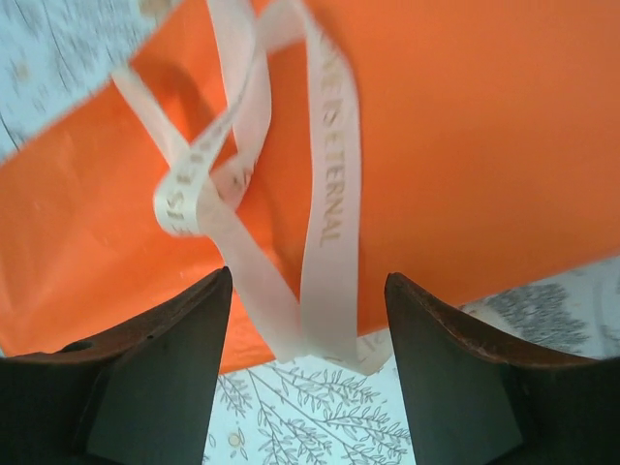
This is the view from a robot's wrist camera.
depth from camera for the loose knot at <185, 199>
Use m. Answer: Around 0.15m.
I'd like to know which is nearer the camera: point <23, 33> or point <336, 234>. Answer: That would be point <336, 234>.
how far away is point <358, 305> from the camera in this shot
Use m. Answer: I'd estimate 0.18m.
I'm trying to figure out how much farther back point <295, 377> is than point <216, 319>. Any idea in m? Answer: Depth difference is 0.09m.
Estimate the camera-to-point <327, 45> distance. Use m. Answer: It's about 0.18m away.
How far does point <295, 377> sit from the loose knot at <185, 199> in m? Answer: I get 0.12m.
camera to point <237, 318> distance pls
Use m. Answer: 0.18m, roughly.
